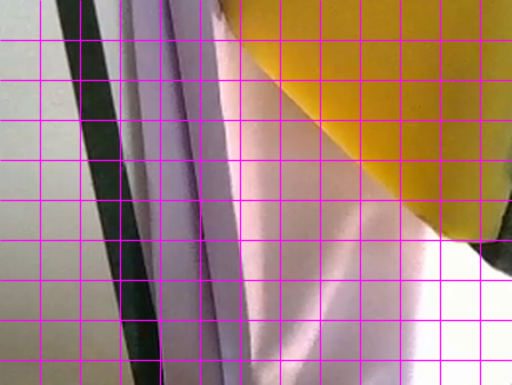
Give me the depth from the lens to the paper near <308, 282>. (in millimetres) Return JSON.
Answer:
{"result_mm": 97}
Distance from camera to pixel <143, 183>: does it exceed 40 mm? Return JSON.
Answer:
{"result": true}
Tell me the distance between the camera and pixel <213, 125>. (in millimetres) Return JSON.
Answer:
{"result_mm": 85}
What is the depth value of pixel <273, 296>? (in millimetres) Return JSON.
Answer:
{"result_mm": 93}
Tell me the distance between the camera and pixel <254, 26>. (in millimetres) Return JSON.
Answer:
{"result_mm": 80}
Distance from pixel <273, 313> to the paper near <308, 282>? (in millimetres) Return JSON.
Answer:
{"result_mm": 7}
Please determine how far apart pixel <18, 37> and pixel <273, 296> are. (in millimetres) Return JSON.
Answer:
{"result_mm": 40}
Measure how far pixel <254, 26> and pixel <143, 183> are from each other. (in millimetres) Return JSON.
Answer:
{"result_mm": 20}
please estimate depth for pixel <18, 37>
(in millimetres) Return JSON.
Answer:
{"result_mm": 74}
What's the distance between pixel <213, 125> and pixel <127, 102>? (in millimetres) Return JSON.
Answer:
{"result_mm": 10}
